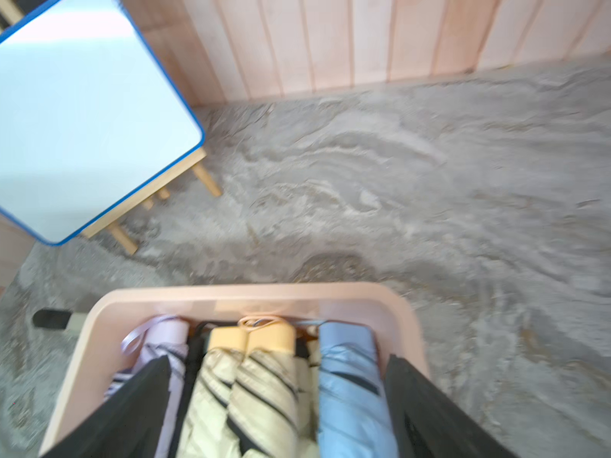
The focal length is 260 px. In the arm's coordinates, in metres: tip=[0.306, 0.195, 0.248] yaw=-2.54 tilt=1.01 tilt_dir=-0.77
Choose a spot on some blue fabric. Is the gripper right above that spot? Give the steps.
Blue fabric: pixel (354, 433)
Spot straight below the gripper: (332, 378)
Offset right in the picture ≈ 0.014 m
Offset up in the picture ≈ -0.034 m
Picture right, in the arm's axes = (cos(yaw), sin(yaw)) = (cos(-2.54), sin(-2.54)) = (-0.824, -0.566)
Picture up, in the arm's axes = (-sin(yaw), cos(yaw)) = (0.566, -0.824)
Move = offset right × picture right + offset up × picture up = 0.014 × (-0.824, -0.566) + (-0.034) × (0.566, -0.824) = (-0.031, 0.020) m
Target = tip + move = (0.306, 0.195) + (-0.031, 0.020) = (0.275, 0.215) m
Distance to move = √((-0.031)² + 0.020²) = 0.037 m
Lined up (within 0.02 m)? 0.037 ≥ 0.02, so no
